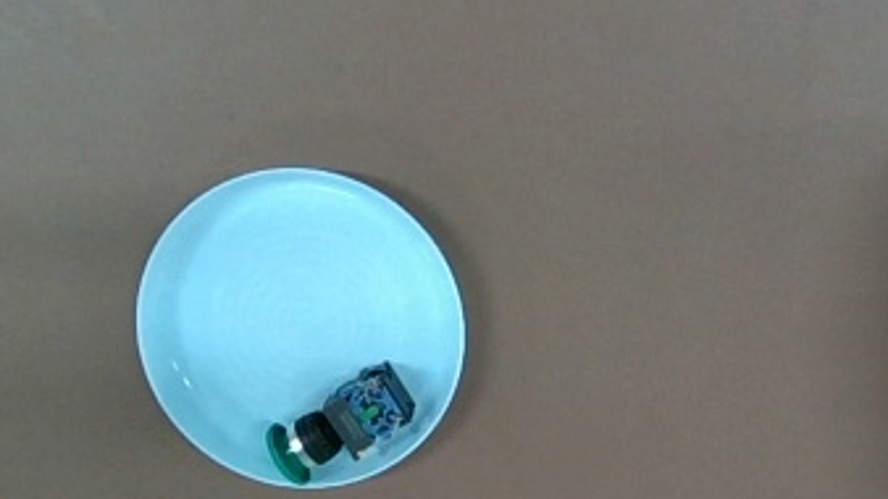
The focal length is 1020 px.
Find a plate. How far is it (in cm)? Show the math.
Location: (292, 282)
Edges: (137, 328), (463, 328)
Apparent span = 463 − 137 = 326 px
Physical span ≈ 18.2 cm
Distance from the camera = focal length × physical span / apparent span = 1020 × 18.2 / 326 = 56.9 cm
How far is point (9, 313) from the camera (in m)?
0.589
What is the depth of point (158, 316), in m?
0.570
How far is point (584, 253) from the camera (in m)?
0.573
